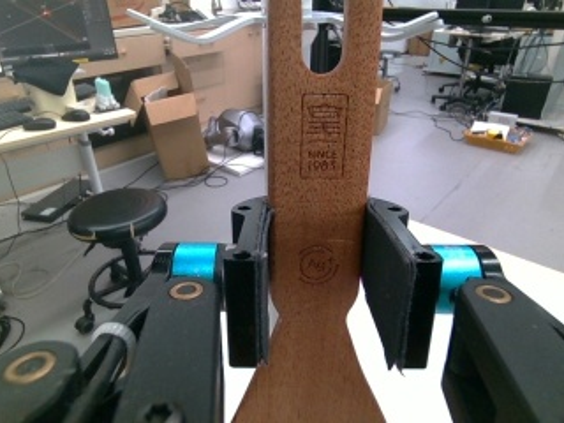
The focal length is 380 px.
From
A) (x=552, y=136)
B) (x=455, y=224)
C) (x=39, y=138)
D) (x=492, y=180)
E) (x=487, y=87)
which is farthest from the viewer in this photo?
(x=487, y=87)

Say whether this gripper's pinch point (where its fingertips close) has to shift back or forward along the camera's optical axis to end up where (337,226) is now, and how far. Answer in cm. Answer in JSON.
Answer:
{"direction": "back", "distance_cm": 1.8}

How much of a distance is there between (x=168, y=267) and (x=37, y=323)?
65.04 inches

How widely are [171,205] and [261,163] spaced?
0.714 metres

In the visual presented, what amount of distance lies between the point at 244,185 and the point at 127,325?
7.750 feet

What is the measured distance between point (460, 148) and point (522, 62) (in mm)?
1226

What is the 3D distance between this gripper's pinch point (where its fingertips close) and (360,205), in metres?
0.023

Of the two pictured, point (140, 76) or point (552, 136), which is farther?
point (552, 136)

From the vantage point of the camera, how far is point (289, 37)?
0.085m

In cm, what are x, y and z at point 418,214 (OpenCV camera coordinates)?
(74.9, 1.4, 210.6)

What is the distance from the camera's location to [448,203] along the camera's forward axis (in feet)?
7.177

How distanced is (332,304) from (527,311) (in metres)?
0.045

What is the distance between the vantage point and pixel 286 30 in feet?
0.280

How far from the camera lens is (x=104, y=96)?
156.1 cm

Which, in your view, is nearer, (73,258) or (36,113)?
(36,113)

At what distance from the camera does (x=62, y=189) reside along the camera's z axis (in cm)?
228.9

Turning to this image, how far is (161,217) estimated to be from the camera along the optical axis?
1.274 metres

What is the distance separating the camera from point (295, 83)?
87 mm

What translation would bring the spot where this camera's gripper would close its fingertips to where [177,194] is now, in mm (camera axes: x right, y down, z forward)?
(-645, -109, 2202)

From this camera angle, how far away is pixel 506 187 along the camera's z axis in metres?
2.346

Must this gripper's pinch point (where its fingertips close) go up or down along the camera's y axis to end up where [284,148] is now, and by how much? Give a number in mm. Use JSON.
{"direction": "up", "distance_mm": 22}

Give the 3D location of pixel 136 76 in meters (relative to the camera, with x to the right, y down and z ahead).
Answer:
(-0.988, -0.917, 2.581)

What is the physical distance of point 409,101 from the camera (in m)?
4.106

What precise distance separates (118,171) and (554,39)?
3.646 meters

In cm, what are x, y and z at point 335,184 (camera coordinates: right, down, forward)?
(1.3, -0.7, 9.3)

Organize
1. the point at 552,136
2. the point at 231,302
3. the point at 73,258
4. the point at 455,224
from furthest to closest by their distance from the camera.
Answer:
1. the point at 552,136
2. the point at 455,224
3. the point at 73,258
4. the point at 231,302

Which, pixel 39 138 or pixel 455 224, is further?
pixel 455 224
